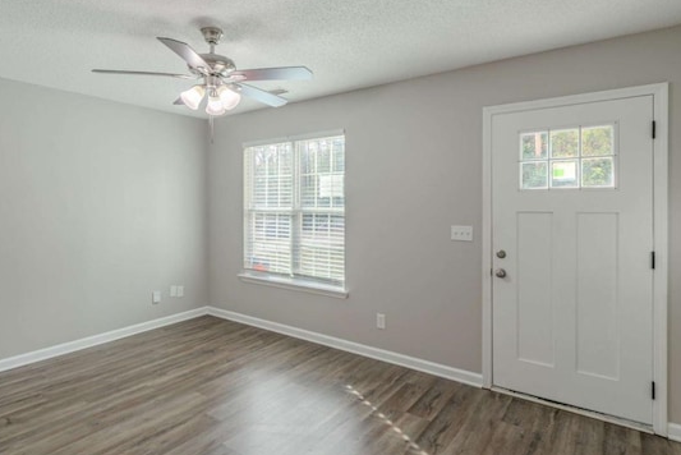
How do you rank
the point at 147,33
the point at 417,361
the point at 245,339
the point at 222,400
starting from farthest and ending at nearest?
the point at 245,339 > the point at 417,361 > the point at 222,400 > the point at 147,33

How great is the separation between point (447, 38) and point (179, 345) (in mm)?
3674

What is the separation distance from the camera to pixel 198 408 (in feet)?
9.04

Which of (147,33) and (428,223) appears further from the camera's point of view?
(428,223)

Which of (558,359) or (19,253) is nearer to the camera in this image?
(558,359)

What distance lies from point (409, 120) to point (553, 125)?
3.71ft

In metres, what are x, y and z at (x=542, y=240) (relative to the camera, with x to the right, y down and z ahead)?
(1.45, 0.09, 2.77)

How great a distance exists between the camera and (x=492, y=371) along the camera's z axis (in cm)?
302

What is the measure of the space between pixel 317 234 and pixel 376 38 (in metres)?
2.09

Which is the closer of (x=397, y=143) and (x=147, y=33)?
(x=147, y=33)

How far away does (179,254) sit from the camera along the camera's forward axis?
4.72 meters

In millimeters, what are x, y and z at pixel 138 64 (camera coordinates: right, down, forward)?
(-1566, -1268, 2931)

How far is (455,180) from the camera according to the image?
3122 mm

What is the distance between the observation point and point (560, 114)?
265 centimetres

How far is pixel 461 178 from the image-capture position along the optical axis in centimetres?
309

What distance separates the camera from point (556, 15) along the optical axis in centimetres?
221

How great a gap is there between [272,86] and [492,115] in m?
1.90

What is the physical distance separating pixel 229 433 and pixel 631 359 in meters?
2.60

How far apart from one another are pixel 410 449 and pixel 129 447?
166 cm

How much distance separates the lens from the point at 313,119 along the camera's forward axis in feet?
13.0

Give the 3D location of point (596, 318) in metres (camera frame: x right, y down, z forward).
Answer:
(1.71, 0.61, 2.60)

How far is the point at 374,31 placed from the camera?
2.39 meters

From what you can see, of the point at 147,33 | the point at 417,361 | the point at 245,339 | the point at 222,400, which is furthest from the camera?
the point at 245,339
